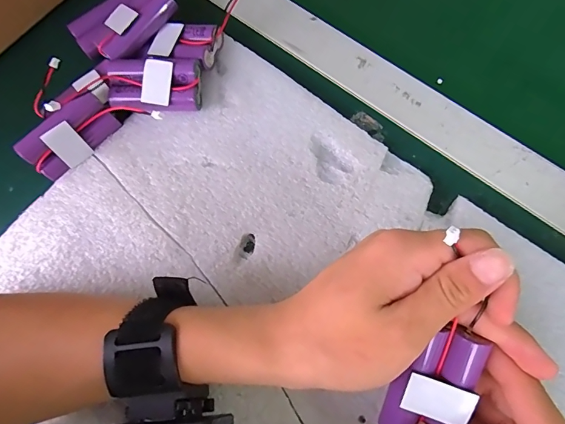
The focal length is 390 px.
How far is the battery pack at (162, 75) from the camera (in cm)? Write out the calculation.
Opposite edges: (109, 86), (200, 86)
Real size ≈ 6.7 cm
Size in pixels = 200 − 109 = 91 px
Distance from the camera = focal length × real size ÷ size in pixels = 390 × 6.7 ÷ 91 = 28.7 cm
